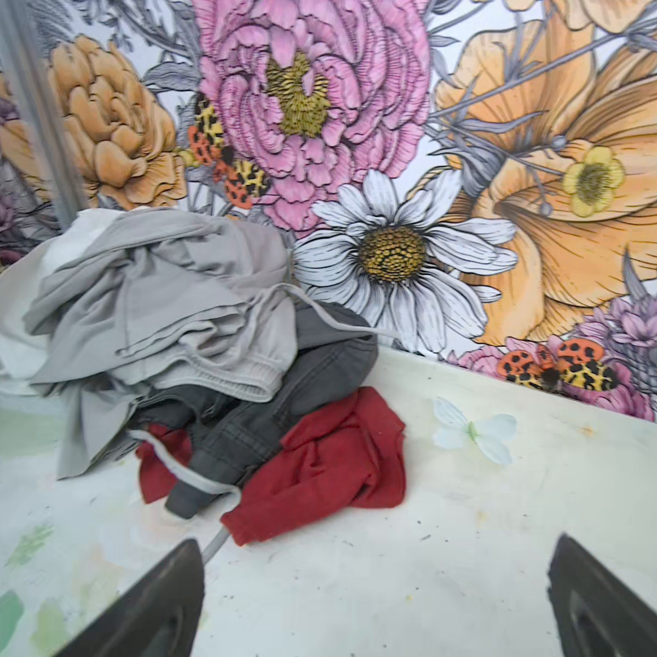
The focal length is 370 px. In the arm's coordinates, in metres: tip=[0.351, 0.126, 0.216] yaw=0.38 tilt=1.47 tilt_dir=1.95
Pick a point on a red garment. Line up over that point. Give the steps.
Red garment: pixel (338, 466)
Going straight down, the gripper lands: below the image
Error right in the image ≈ -0.022 m
Error up in the image ≈ 0.175 m
Image right, in the arm's axes = (cos(yaw), sin(yaw)) = (cos(0.38), sin(0.38)) = (0.929, 0.371)
Image up, in the arm's axes = (-sin(yaw), cos(yaw)) = (-0.371, 0.929)
Move = error right · image right + error up · image up = -0.022 · (0.929, 0.371) + 0.175 · (-0.371, 0.929) = (-0.085, 0.154) m
Target = tip + move = (0.351, 0.126) + (-0.085, 0.154) = (0.266, 0.280) m
Length of the move = √((-0.085)² + 0.154²) = 0.176 m
Already lined up (within 0.02 m)? 0.176 ≥ 0.02, so no
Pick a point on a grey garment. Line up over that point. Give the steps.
Grey garment: pixel (166, 295)
Going straight down, the gripper lands: below the image
Error right in the image ≈ -0.227 m
Error up in the image ≈ 0.327 m
Image right, in the arm's axes = (cos(yaw), sin(yaw)) = (cos(0.38), sin(0.38)) = (0.929, 0.371)
Image up, in the arm's axes = (-sin(yaw), cos(yaw)) = (-0.371, 0.929)
Move = error right · image right + error up · image up = -0.227 · (0.929, 0.371) + 0.327 · (-0.371, 0.929) = (-0.332, 0.220) m
Target = tip + move = (0.351, 0.126) + (-0.332, 0.220) = (0.019, 0.346) m
Length of the move = √((-0.332)² + 0.220²) = 0.398 m
Already lined up (within 0.02 m)? 0.398 ≥ 0.02, so no
